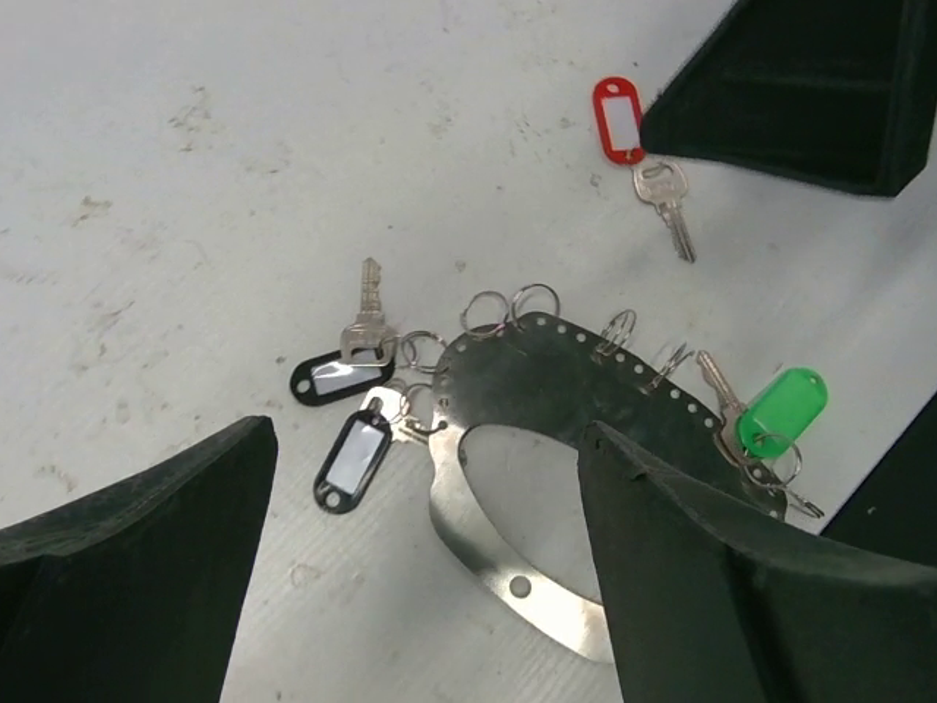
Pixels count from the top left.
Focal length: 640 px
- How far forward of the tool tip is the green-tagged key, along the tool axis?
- 3.1 inches
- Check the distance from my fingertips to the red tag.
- 9.4 inches
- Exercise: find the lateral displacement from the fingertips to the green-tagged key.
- right by 6.1 inches
